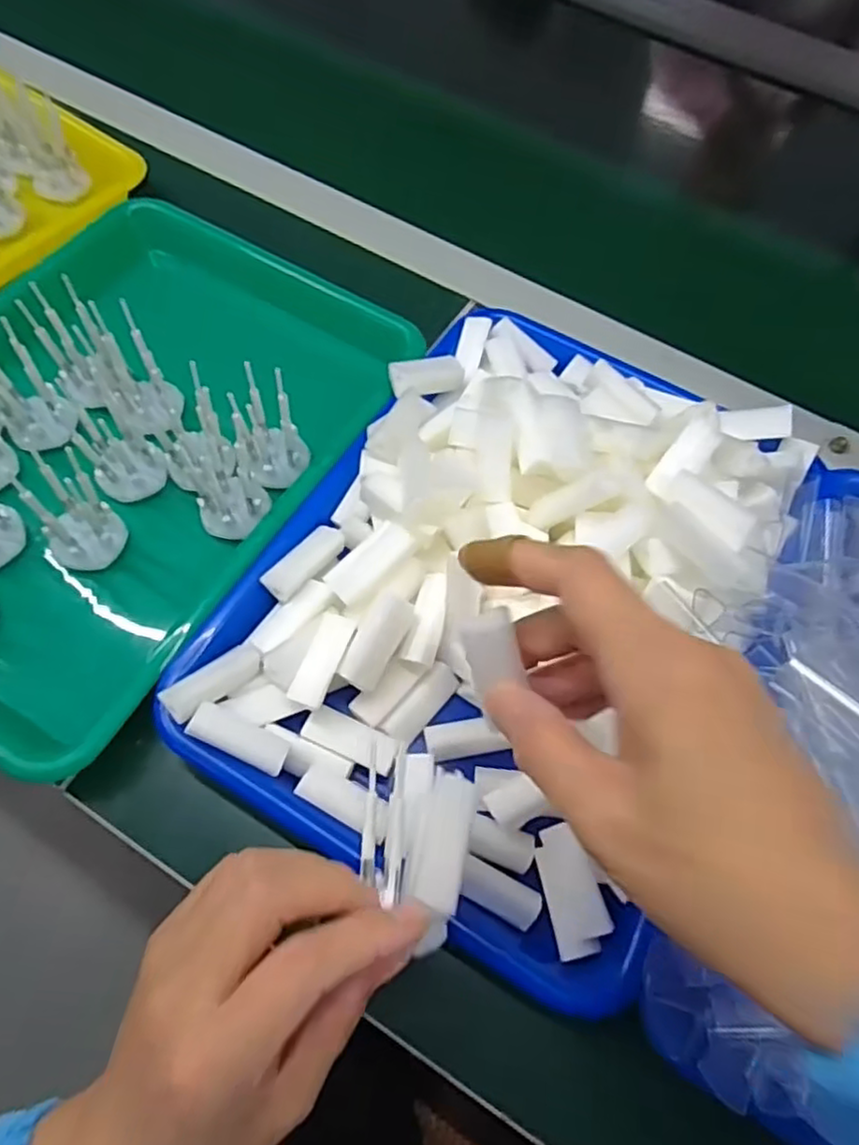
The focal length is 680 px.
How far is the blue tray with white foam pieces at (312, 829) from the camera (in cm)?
34.3
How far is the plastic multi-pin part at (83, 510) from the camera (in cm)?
35.2
